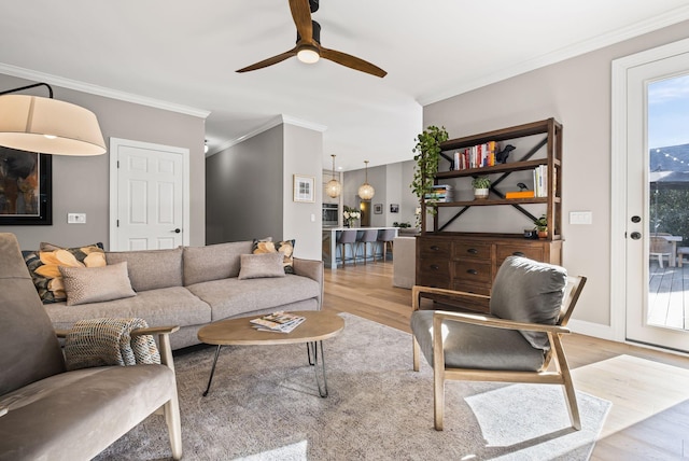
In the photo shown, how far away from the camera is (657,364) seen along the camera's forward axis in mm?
2361

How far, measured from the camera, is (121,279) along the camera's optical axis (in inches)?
97.4

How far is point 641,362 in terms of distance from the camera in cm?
240

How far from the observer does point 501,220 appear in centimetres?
368

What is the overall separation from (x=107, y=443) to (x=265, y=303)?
178cm

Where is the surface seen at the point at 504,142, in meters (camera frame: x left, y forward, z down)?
(-1.76, 3.64, -0.97)

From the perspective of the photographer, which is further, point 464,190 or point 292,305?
point 464,190

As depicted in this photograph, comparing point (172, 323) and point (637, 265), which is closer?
point (172, 323)

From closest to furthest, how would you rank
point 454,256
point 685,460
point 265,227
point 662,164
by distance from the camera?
point 685,460, point 662,164, point 454,256, point 265,227

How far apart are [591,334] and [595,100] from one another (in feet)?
6.91

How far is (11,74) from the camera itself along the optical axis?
3.55 m

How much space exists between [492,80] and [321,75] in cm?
191

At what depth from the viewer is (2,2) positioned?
8.25ft

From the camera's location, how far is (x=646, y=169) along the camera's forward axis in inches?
106

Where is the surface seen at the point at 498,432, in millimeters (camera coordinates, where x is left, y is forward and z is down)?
(-734, 1572, 959)

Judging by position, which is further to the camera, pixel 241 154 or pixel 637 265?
pixel 241 154

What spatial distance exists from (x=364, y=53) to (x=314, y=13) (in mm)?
760

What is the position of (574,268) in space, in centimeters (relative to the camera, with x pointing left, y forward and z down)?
(-217, 312, 36)

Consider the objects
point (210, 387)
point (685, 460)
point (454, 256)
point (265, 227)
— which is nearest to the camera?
point (685, 460)

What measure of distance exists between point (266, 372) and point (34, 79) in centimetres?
416

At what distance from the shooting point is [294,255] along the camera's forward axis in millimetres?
5336

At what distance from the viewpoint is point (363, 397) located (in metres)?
1.89

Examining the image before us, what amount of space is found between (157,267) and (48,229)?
201 centimetres
